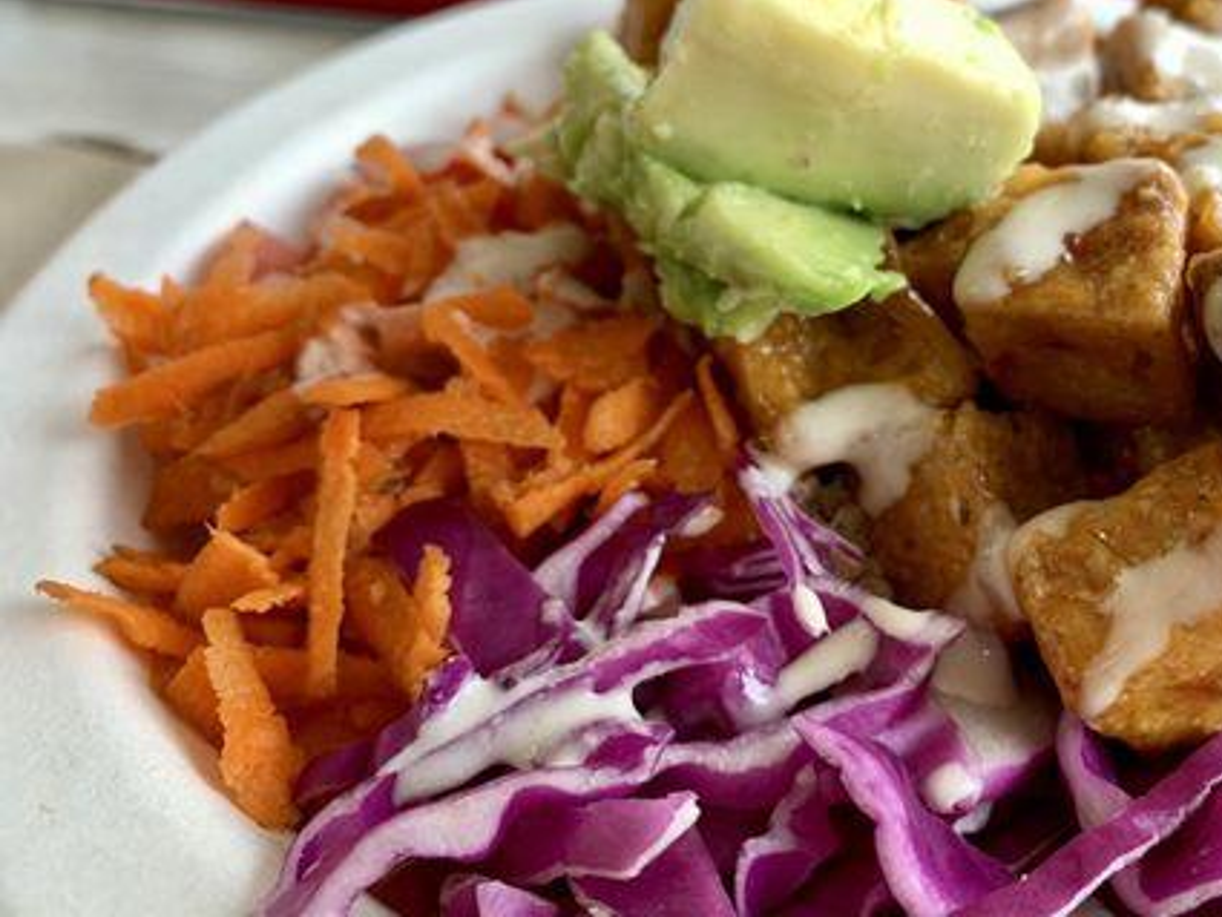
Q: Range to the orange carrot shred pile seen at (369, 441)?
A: 12.1 in.
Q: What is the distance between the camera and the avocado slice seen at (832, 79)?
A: 11.7 in.
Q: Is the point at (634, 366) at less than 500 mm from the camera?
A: Yes.
